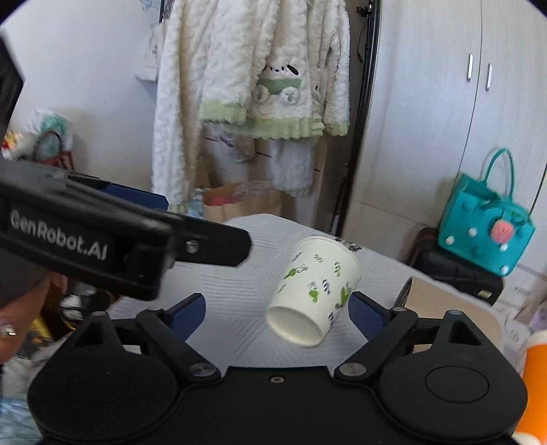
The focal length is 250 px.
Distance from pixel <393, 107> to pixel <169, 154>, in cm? 71.3 centimetres
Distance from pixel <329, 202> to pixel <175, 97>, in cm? 84.1 centimetres
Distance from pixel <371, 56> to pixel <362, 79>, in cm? 23.8 centimetres
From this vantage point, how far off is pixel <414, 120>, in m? 0.659 metres
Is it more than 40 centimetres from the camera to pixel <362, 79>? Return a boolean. True
